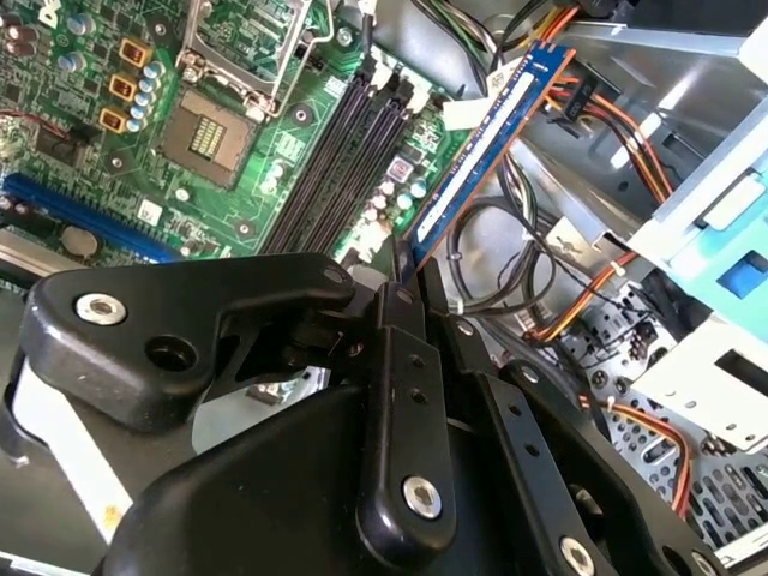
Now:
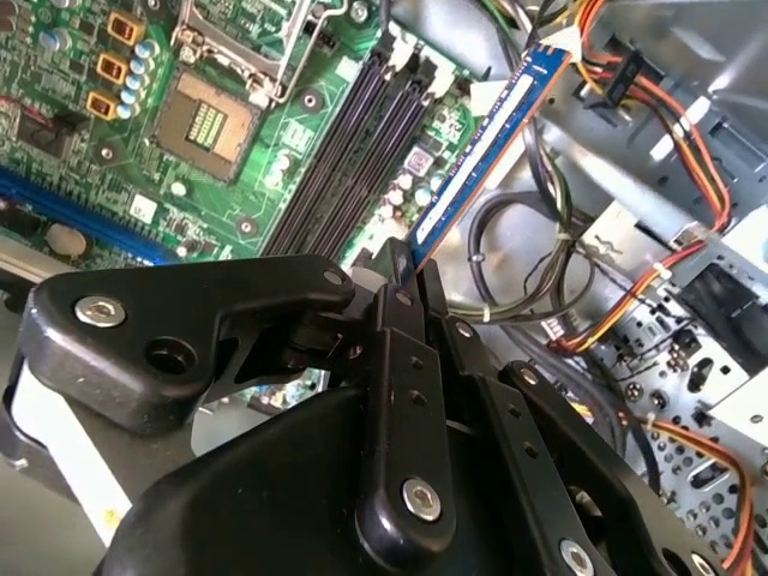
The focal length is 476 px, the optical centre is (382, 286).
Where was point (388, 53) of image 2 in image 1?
[370, 74]
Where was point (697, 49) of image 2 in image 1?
[637, 77]
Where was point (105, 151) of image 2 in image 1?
[115, 161]
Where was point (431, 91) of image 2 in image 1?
[409, 108]
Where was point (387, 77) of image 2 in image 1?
[369, 95]
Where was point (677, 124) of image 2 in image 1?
[631, 137]
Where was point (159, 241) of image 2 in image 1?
[164, 242]
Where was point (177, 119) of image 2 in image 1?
[180, 132]
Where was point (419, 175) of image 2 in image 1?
[400, 182]
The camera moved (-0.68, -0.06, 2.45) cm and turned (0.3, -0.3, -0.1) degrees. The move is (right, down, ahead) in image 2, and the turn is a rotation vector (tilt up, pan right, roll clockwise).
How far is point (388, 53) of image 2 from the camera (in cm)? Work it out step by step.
In image 1: (370, 74)
Lens distortion: small
Corrected for the turn = (370, 74) rotated by (-0.3, 0.3, 0.1) degrees = (373, 77)
Shift in y = 77 - 53 = 24 px
Pixels from centre = 77 - 286 = -209 px
Depth = (focal length * move down - pixels from centre * move ahead) / shift = (476 * (-0.06) - (-209) * 2.45) / 24 = (-28.56 - (-512.05)) / 24 = 483.49 / 24 = 20.1 cm
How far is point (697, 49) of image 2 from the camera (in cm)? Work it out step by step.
In image 1: (637, 77)
Lens distortion: small
Corrected for the turn = (637, 77) rotated by (-0.3, 0.3, 0.1) degrees = (640, 80)
Shift in x = 640 - 697 = -57 px
Pixels from centre = 640 - 382 = 258 px
Depth = (focal length * move right - pixels from centre * move ahead) / shift = (476 * (-0.68) - 258 * 2.45) / (-57) = (-323.68 - 632.1) / (-57) = -955.78 / (-57) = 16.8 cm
